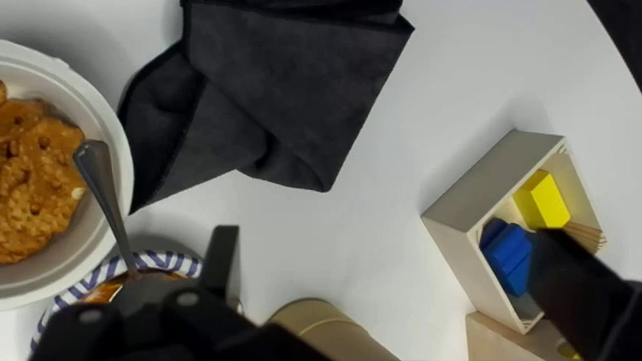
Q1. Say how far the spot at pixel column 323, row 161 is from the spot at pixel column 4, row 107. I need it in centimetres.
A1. 22.4 centimetres

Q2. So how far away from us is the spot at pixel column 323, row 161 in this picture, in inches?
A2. 16.7 inches

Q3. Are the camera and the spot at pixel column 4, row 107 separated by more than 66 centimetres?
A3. no

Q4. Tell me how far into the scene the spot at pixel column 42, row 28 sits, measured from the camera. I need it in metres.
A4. 0.341 metres

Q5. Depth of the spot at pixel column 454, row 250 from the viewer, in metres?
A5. 0.504 metres

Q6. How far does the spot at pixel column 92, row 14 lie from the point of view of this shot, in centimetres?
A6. 35.4 centimetres

